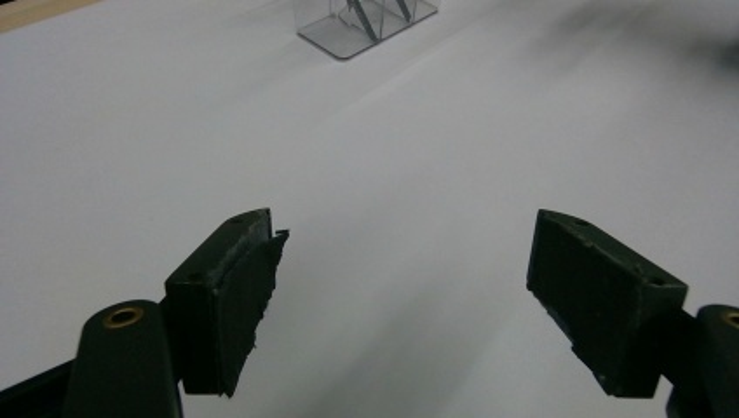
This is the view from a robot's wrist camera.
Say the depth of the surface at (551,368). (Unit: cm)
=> Roughly 17.3 cm from the viewpoint.
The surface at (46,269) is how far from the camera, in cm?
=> Somewhere near 18.4 cm.
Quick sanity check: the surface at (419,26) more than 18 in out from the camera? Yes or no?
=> No.
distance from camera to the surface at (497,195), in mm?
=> The camera is 229 mm from the surface at (497,195).
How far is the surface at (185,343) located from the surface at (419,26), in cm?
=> About 33.0 cm, straight-line.
